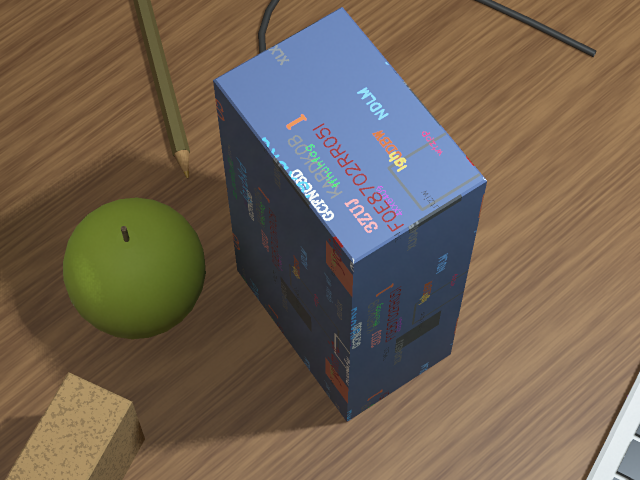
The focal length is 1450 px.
How far off is the box at pixel x=347, y=209 from whoever took this picture? Reply in plain English. -> 49.5 cm from the camera.
closer to camera: point x=275, y=331 or point x=389, y=247? Reply in plain English. -> It looks like point x=389, y=247 is nearer.
Which of point x=239, y=94 or point x=264, y=41 is the shorter distance from the camera? Reply in plain English. -> Point x=239, y=94 is nearer.
Which one is more in the foreground, point x=39, y=54 or point x=613, y=434? Reply in plain English. -> Point x=613, y=434.
Can you tell if point x=446, y=371 is more than 200 cm away from the camera? (yes/no) -> no
what's the real distance point x=264, y=41 to the box at pixel x=347, y=209
Reply in plain English. -> My estimate is 24.1 cm.
Q: distance between point x=389, y=247 and point x=613, y=434? Reply in plain English. -> Just about 17.6 cm.
